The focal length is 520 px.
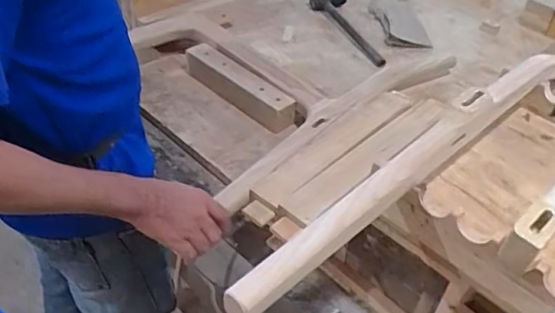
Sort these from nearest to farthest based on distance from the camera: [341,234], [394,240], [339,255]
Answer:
[341,234], [394,240], [339,255]

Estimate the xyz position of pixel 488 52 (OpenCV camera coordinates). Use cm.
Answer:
(51.3, -25.3, 127.1)

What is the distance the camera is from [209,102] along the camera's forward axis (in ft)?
3.308

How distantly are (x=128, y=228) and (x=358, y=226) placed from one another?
0.405 meters

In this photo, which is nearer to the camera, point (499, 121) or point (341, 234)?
point (341, 234)

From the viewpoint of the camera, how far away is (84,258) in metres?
0.809

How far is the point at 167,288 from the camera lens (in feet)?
3.085

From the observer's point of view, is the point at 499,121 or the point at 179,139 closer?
the point at 499,121

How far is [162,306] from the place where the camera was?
0.962 meters

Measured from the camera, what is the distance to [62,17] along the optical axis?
0.613 metres

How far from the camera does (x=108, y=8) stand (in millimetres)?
700

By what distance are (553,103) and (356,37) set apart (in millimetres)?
522

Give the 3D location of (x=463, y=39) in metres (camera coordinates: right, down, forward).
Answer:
(0.472, -0.297, 1.328)

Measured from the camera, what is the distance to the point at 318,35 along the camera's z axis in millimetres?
1220

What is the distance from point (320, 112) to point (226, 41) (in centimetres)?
26.6

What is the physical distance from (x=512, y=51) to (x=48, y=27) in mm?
1058

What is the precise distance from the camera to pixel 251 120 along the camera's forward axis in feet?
3.244

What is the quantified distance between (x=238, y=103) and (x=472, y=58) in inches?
23.84

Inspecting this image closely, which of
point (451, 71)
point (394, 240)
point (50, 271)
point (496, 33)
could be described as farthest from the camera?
point (496, 33)

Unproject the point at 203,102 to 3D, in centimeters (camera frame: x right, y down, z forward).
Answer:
(-14.3, -10.4, 100.9)

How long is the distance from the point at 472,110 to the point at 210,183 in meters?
0.446

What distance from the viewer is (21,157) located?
1.862 feet

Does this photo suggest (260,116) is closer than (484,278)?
No
